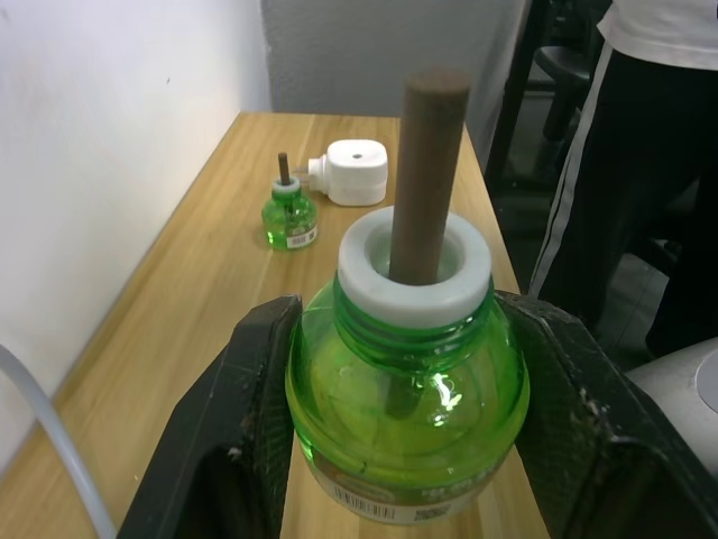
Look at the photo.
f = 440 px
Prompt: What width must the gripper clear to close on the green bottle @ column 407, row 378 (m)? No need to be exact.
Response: 0.04 m

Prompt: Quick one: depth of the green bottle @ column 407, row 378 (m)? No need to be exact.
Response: 0.07 m

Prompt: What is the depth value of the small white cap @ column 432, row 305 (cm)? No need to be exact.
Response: 6 cm

